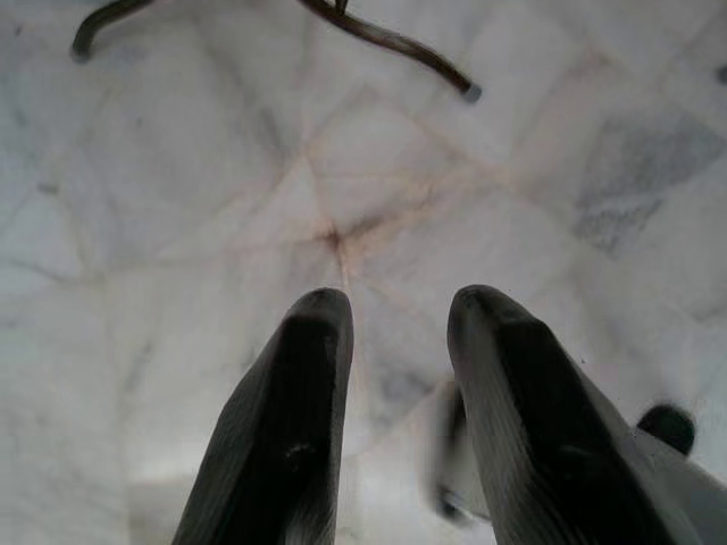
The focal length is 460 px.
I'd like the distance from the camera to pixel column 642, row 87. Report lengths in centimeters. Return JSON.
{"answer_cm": 74.8}
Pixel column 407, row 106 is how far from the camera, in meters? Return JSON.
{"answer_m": 0.712}
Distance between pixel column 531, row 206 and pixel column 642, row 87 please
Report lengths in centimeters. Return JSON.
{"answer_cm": 29.7}
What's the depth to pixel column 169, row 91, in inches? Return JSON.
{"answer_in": 31.9}
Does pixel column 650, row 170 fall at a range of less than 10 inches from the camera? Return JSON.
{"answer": false}
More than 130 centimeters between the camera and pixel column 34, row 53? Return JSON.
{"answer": false}
